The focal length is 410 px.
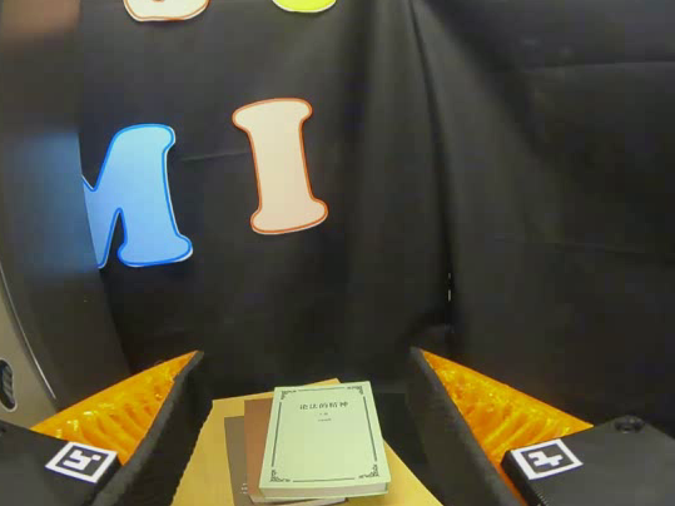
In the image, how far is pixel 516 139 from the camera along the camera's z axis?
1.605 ft

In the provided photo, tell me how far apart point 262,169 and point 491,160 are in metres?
0.330

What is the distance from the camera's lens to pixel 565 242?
46.4 centimetres

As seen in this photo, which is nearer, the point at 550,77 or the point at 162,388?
the point at 162,388

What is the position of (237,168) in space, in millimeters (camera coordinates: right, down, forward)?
(-138, -131, 528)

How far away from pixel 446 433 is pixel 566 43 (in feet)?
1.630

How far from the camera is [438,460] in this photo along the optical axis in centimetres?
10.8

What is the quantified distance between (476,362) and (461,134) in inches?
16.63

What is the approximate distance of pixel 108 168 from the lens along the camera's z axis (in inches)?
18.13

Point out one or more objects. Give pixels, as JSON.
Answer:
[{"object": "cabinet door", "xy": [35, 145]}]

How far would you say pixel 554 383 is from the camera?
0.509m

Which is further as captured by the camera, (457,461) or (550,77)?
(550,77)

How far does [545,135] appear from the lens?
0.447 m

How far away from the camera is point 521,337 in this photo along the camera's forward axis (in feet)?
1.814

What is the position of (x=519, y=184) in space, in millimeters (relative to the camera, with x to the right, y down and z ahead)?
(253, -98, 506)

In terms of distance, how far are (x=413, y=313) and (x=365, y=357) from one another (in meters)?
0.115

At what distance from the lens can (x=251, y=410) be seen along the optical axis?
18.81 inches

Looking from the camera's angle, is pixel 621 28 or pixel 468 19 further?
pixel 468 19
